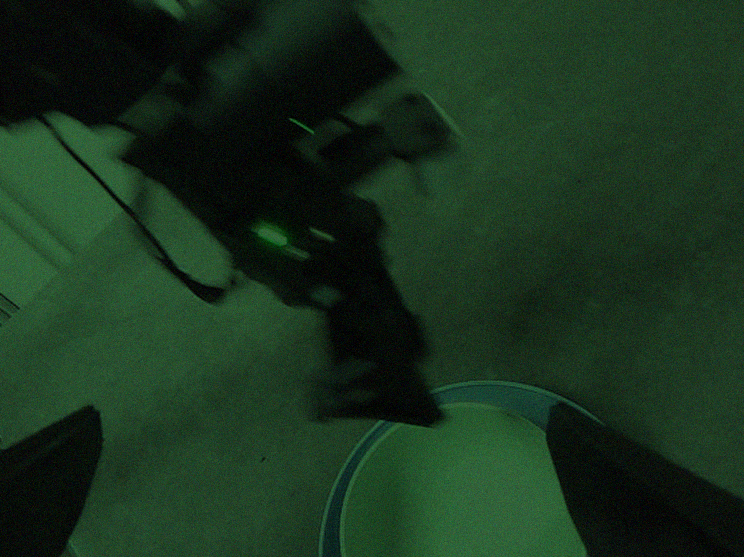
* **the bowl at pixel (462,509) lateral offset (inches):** 3 right
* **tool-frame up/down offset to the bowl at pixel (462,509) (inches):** 8 down
